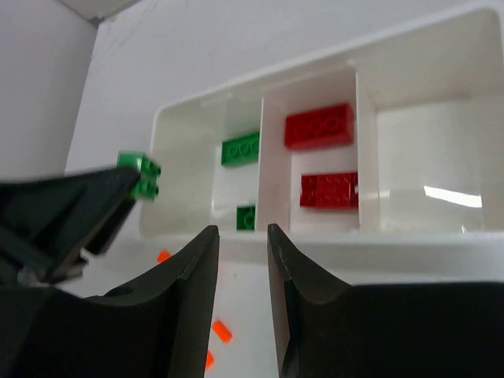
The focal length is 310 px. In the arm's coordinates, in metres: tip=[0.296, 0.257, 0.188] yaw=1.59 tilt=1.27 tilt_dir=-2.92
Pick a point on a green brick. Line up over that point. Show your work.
Green brick: pixel (240, 150)
Going straight down, the gripper lands at: (350, 261)
Error right in the picture ~ -0.104 m
Error up in the picture ~ 0.132 m
Picture right, in the arm's axes = (cos(yaw), sin(yaw)) = (cos(1.59), sin(1.59)) = (-0.019, 1.000)
Picture up, in the arm's axes = (-sin(yaw), cos(yaw)) = (-1.000, -0.019)
Move = error right * picture right + error up * picture up = -0.104 * (-0.019, 1.000) + 0.132 * (-1.000, -0.019) = (-0.130, -0.107) m
Goal = tip + move = (0.296, 0.257) + (-0.130, -0.107) = (0.166, 0.150) m
Distance to move = sqrt((-0.130)**2 + (-0.107)**2) = 0.168 m
Lined up to begin with (within 0.02 m)? 0.168 >= 0.02, so no
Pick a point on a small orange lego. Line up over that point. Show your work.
Small orange lego: pixel (219, 328)
Going straight down, the gripper lands at: (350, 261)
Error right in the picture ~ -0.147 m
Error up in the picture ~ -0.060 m
Picture right, in the arm's axes = (cos(yaw), sin(yaw)) = (cos(1.59), sin(1.59)) = (-0.019, 1.000)
Picture up, in the arm's axes = (-sin(yaw), cos(yaw)) = (-1.000, -0.019)
Move = error right * picture right + error up * picture up = -0.147 * (-0.019, 1.000) + (-0.060) * (-1.000, -0.019) = (0.063, -0.146) m
Goal = tip + move = (0.296, 0.257) + (0.063, -0.146) = (0.359, 0.111) m
Distance to move = sqrt(0.063**2 + (-0.146)**2) = 0.159 m
Lined up to begin with (within 0.02 m)? 0.159 >= 0.02, so no
